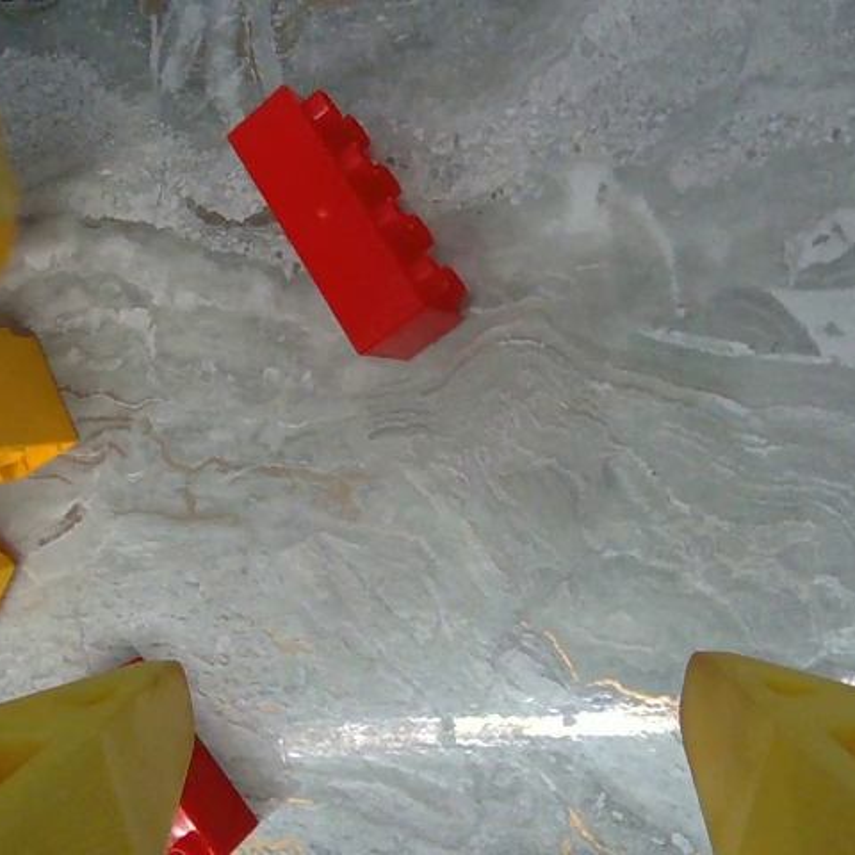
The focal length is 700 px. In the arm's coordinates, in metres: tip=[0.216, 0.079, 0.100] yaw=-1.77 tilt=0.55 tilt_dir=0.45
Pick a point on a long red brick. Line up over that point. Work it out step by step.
Long red brick: pixel (348, 223)
Where the gripper would land: (555, 562)
Gap right in the image ≈ -0.039 m
Gap up in the image ≈ 0.081 m
Image right, in the arm's axes = (cos(yaw), sin(yaw)) = (cos(-1.77), sin(-1.77)) = (-0.198, -0.980)
Image up, in the arm's axes = (-sin(yaw), cos(yaw)) = (0.980, -0.198)
Move = gap right × image right + gap up × image up = -0.039 × (-0.198, -0.980) + 0.081 × (0.980, -0.198) = (0.087, 0.022) m
New position = tip + move = (0.216, 0.079) + (0.087, 0.022) = (0.303, 0.101) m
Length of the move = √(0.087² + 0.022²) = 0.090 m
Lined up already (within 0.02 m)? 0.090 ≥ 0.02, so no
